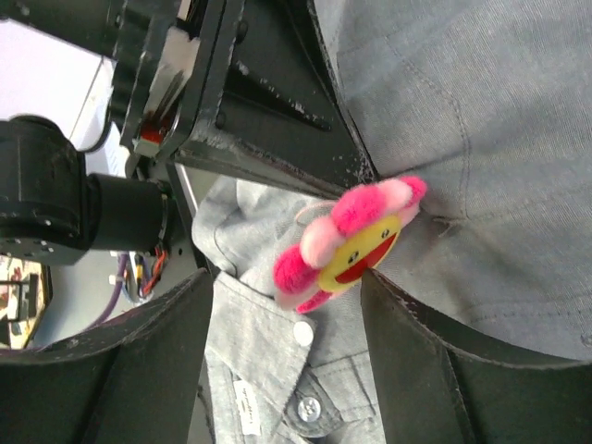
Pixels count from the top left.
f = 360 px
Looking at this photo, what's the depth of the spot at (x=441, y=322)? Give it in inches.
Answer: about 3.6 inches
What distance separates the spot at (x=414, y=244) from the spot at (x=341, y=37)? Give it in inches.
Answer: about 4.5 inches
How far are the spot at (x=146, y=334) and the spot at (x=494, y=199) from each other? Give it in inches.
Answer: about 5.0 inches
